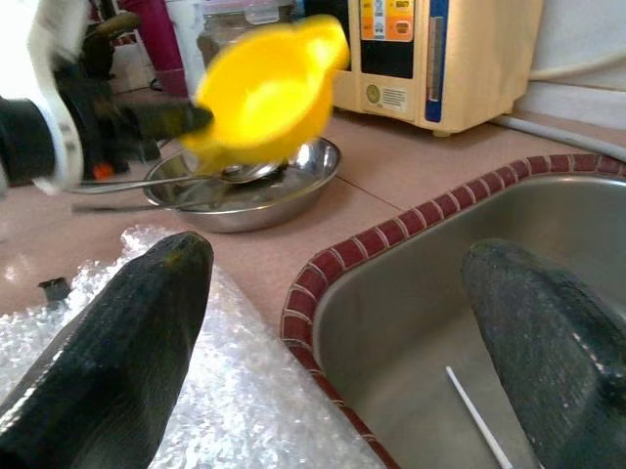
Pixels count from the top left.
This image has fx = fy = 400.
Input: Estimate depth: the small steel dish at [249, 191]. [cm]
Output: 34.6
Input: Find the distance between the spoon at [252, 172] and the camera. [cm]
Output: 34.9
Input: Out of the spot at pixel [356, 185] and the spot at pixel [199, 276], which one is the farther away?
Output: spot at pixel [356, 185]
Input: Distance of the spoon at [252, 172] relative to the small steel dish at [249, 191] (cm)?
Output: 1.7
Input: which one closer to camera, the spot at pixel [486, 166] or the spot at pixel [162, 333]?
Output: spot at pixel [162, 333]
